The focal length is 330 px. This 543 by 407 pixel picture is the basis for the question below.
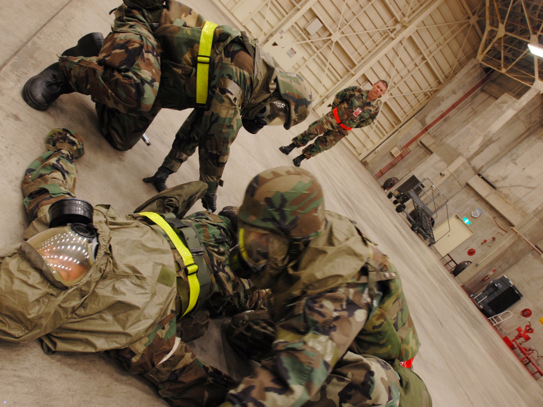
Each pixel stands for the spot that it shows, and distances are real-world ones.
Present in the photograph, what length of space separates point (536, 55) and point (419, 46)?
3.31m

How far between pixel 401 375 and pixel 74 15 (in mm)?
3680

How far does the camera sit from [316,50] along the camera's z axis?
9637 millimetres

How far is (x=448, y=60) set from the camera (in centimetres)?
1106

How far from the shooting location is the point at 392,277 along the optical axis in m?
1.37

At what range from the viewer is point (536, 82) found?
8.28 metres

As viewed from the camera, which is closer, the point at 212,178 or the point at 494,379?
the point at 212,178

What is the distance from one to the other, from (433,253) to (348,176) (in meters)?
2.66

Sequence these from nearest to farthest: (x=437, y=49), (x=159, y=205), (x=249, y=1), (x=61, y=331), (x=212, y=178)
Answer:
(x=61, y=331) < (x=159, y=205) < (x=212, y=178) < (x=249, y=1) < (x=437, y=49)

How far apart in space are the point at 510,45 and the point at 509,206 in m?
4.93

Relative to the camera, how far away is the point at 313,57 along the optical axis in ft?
31.7

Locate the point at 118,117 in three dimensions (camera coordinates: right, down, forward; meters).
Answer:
(-1.01, -0.57, 2.17)

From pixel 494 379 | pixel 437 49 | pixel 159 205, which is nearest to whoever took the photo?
pixel 159 205

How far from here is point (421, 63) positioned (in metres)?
10.7

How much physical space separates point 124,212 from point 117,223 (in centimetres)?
68

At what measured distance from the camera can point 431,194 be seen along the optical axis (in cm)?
998

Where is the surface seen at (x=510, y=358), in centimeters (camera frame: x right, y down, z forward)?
(399, 259, 543)

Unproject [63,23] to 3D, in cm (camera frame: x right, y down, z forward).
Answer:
(-171, -149, 270)

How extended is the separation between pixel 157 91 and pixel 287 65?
8331 mm

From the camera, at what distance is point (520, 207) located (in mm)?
8627

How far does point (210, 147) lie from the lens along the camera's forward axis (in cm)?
210

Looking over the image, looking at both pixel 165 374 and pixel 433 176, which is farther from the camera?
pixel 433 176

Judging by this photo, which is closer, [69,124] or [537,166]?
[69,124]
